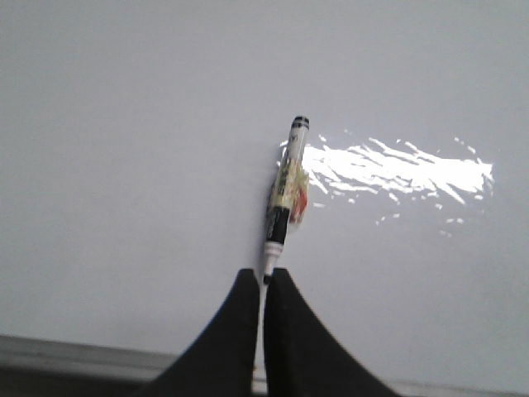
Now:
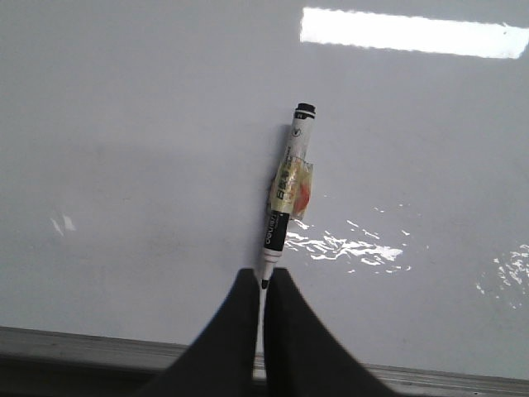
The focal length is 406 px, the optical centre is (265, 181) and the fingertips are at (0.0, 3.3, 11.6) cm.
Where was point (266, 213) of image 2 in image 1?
[267, 216]
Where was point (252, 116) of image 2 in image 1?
[253, 135]
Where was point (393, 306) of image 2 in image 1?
[395, 312]
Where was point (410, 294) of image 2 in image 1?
[410, 299]
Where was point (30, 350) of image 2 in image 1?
[12, 359]
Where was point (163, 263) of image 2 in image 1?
[164, 266]
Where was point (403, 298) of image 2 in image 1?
[404, 304]
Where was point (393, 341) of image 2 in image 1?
[397, 351]
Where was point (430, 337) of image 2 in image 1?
[435, 346]
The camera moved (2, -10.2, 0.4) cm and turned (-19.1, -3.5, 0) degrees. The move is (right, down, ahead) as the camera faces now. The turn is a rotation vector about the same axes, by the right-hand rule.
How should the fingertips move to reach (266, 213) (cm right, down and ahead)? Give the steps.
Same point in image 1: (267, 216)
Lens distortion: small
Corrected for the turn = (267, 216) rotated by (19.1, 3.5, 0) degrees = (292, 78)
Disparity in y = 78 − 213 = -135 px
Pixels from centre = 78 − 181 = -103 px
Depth = (focal length × move down − pixels from centre × move ahead) / disparity = (406 × (-10.2) − (-103) × 0.4) / (-135) = (-4141.2 − (-41.2)) / (-135) = -4100 / (-135) = 30.4 cm
Right of the camera = (x − centre x) × depth / focal length = (266 − 265) × 30.4 / 406 = 0.1 cm
Down from the camera = (y − centre y) × depth / focal length = (213 − 181) × 30.4 / 406 = 2.4 cm
Offset = (right, down, depth) − fingertips = (0.1, 2.4, 30.4) − (0.0, 3.3, 11.6) = (0.1, -0.9, 18.8) cm
Would closing now pinch that exact spot? no
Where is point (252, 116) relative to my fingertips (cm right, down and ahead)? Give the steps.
Same point in image 1: (253, 135)
Lens distortion: small
Corrected for the turn = (253, 135) rotated by (19.1, 3.5, 0) degrees = (278, -13)
Disparity in y = -13 − 116 = -129 px
Pixels from centre = -13 − 181 = -194 px
Depth = (focal length × move down − pixels from centre × move ahead) / disparity = (406 × (-10.2) − (-194) × 0.4) / (-129) = (-4141.2 − (-77.6)) / (-129) = -4063.6 / (-129) = 31.5 cm
Right of the camera = (x − centre x) × depth / focal length = (252 − 265) × 31.5 / 406 = -1.0 cm
Down from the camera = (y − centre y) × depth / focal length = (116 − 181) × 31.5 / 406 = -5.0 cm
Offset = (right, down, depth) − fingertips = (-1.0, -5.0, 31.5) − (0.0, 3.3, 11.6) = (-1.0, -8.3, 19.9) cm
Would closing now pinch that exact spot? no
